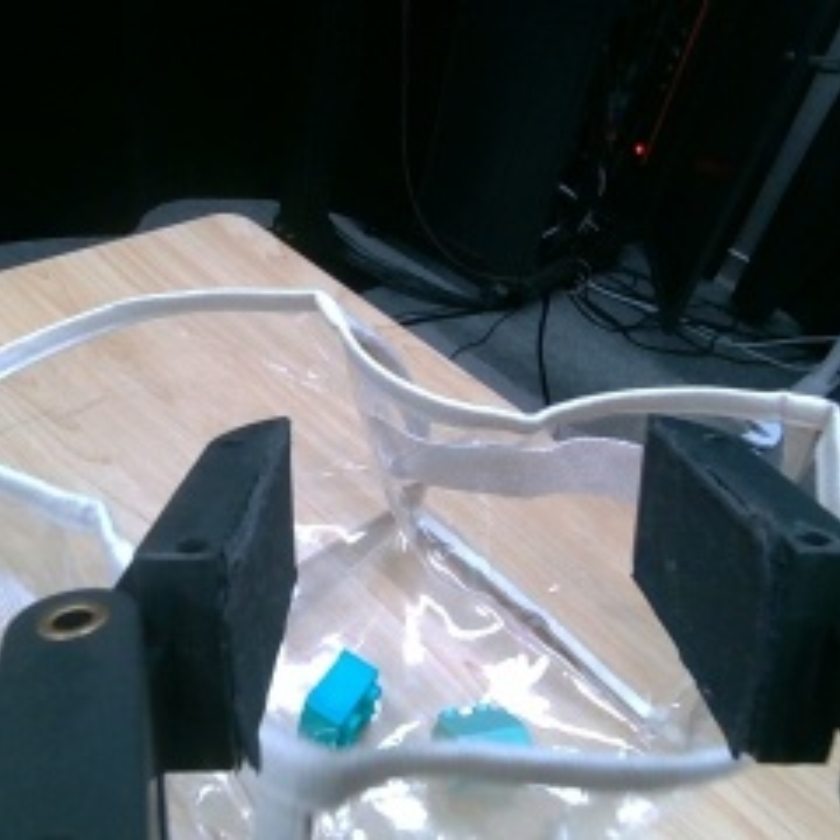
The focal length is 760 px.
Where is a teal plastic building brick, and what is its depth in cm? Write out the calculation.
Position in the image: (341, 705)
Edges: (320, 686), (364, 720)
Size in the image = sqrt((364 - 320)^2 + (720 - 686)^2) = 56 px
Actual size: about 2.4 cm
Distance = focal length * actual size / size in the image = 760 * 2.4 / 56 = 32.6 cm
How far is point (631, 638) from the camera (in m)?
0.395
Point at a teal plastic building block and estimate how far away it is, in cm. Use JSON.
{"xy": [481, 722], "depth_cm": 32.4}
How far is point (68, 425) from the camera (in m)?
0.439
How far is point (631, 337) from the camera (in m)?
1.918
